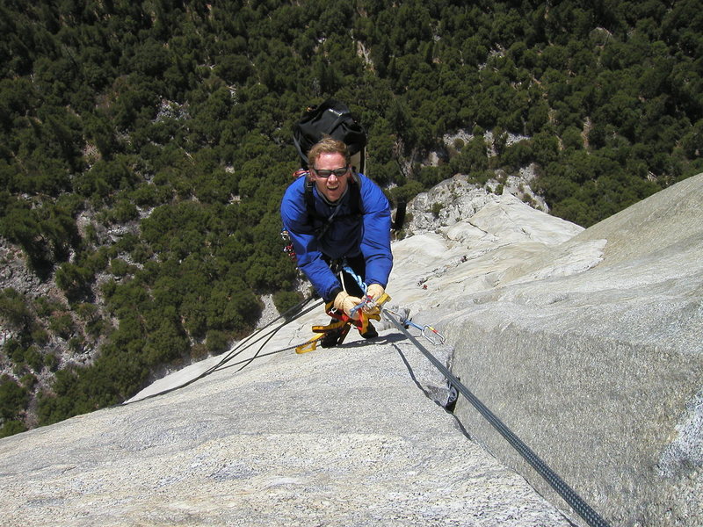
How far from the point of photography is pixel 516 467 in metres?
2.87

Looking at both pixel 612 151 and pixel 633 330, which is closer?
pixel 633 330

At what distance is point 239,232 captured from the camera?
33.6 meters

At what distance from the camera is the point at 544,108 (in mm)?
35688

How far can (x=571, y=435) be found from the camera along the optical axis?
2482 millimetres

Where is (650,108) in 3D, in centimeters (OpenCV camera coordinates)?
(2282, -1183, 3350)

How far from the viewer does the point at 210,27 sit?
135ft

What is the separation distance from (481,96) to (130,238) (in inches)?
1199

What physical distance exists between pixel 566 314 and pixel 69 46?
155ft

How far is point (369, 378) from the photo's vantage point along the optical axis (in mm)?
3945

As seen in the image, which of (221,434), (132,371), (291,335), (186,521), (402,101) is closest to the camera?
(186,521)

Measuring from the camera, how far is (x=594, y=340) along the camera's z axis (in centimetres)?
272

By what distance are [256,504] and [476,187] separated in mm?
30385

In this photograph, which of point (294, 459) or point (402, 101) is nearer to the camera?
point (294, 459)

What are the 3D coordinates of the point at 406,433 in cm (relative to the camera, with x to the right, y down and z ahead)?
(33, 103, 265)

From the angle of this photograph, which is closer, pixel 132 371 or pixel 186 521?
pixel 186 521

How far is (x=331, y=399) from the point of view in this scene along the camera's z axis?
3.56 metres

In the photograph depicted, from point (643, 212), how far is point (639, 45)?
3859cm

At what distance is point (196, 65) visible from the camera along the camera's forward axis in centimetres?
3981

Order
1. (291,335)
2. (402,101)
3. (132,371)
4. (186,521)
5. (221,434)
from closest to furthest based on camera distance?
(186,521)
(221,434)
(291,335)
(132,371)
(402,101)

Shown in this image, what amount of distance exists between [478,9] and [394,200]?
20955 mm

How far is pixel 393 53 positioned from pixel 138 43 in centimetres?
2308

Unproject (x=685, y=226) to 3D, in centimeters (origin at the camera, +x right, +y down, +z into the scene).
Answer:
(481, -54, 631)
